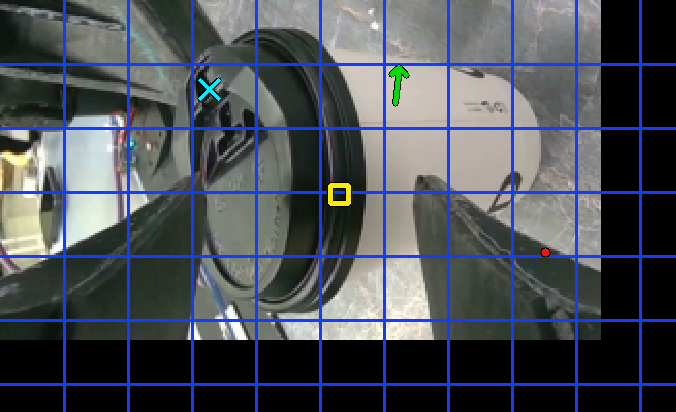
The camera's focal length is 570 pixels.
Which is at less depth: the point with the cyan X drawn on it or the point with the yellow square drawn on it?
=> point with the yellow square drawn on it
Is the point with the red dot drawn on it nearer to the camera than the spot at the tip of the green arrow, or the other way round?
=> point with the red dot drawn on it
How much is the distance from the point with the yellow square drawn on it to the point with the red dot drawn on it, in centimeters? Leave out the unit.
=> 6.2
